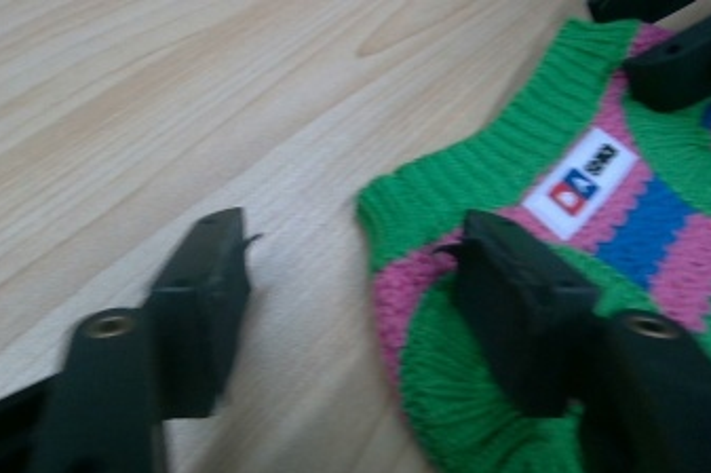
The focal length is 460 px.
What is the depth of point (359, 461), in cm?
9.5
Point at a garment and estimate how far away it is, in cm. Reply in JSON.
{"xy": [669, 246], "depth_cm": 10.4}
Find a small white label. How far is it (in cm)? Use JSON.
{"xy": [568, 197], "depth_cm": 10.5}
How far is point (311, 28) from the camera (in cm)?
15.3
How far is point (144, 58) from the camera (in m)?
0.141
